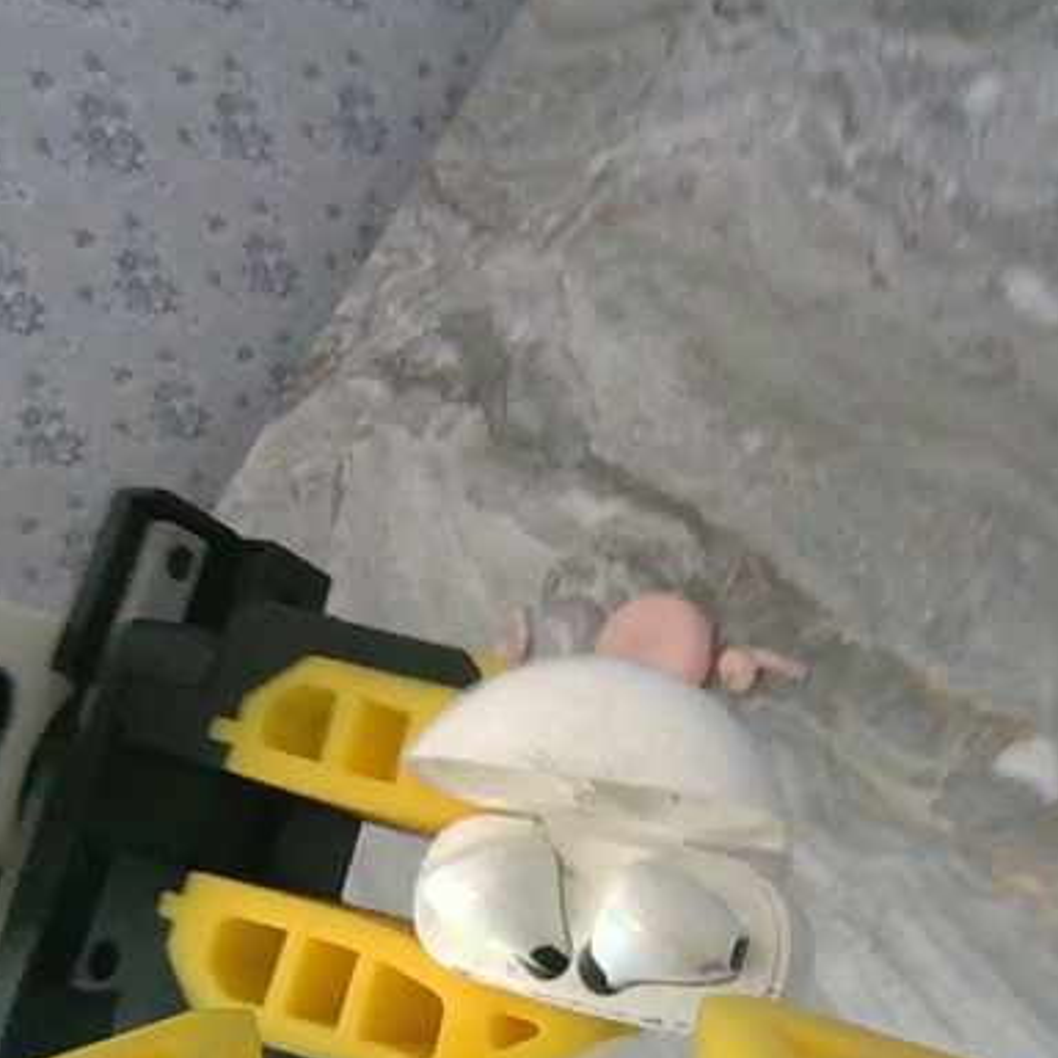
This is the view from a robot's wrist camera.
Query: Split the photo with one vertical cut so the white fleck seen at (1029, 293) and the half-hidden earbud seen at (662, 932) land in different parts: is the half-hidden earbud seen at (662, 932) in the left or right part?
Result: Left.
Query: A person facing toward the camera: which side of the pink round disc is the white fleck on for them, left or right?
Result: Left.
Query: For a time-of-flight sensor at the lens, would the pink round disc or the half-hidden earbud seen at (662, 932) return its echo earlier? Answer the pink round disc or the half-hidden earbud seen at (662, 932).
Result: The half-hidden earbud.
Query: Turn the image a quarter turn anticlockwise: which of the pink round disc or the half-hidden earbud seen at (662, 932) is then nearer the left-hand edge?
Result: The pink round disc.
